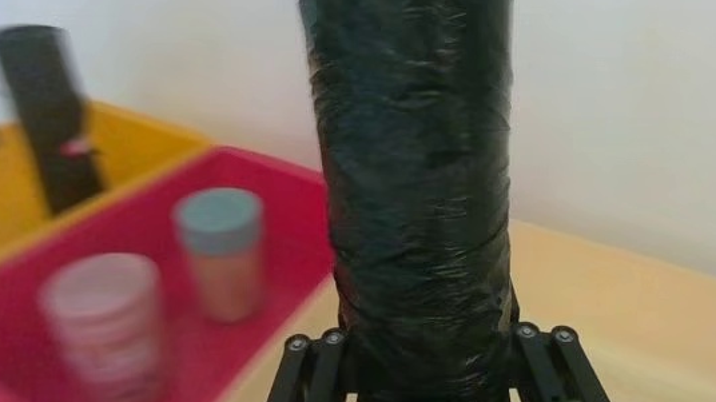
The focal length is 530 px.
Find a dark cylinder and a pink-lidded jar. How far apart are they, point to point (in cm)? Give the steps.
Dark cylinder: pixel (30, 50), depth: about 35.4 cm
Pink-lidded jar: pixel (100, 303), depth: about 26.2 cm
Difference across the image: about 18.1 cm
Depth difference = 35.4 - 26.2 = 9.2 cm
Distance = sqrt(difference across the image^2 + depth difference^2) = sqrt(18.1^2 + 9.2^2) = 20.3 cm
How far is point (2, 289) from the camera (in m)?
0.289
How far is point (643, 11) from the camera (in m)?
0.321
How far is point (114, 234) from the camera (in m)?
0.348
